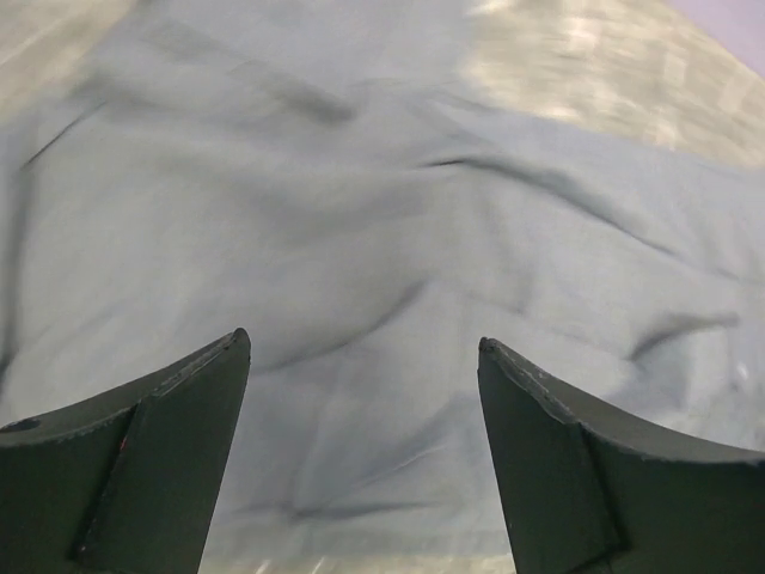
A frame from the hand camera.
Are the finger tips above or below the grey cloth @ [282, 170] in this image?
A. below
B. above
A. below

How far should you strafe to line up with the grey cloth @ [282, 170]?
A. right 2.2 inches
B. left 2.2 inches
B. left 2.2 inches

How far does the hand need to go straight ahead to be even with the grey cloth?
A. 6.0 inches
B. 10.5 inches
A. 6.0 inches

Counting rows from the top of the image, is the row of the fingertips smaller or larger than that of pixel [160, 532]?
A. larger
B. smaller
B. smaller

